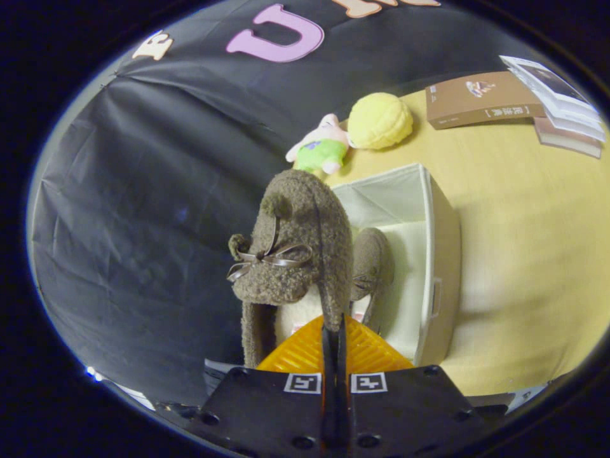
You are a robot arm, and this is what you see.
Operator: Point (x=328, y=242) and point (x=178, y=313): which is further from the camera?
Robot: Point (x=178, y=313)
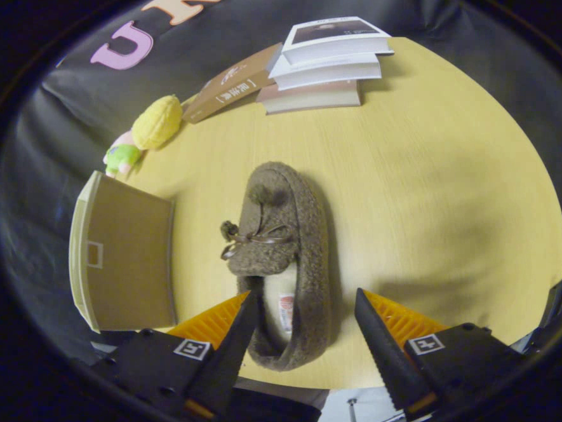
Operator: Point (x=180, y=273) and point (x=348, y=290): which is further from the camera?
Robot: Point (x=180, y=273)
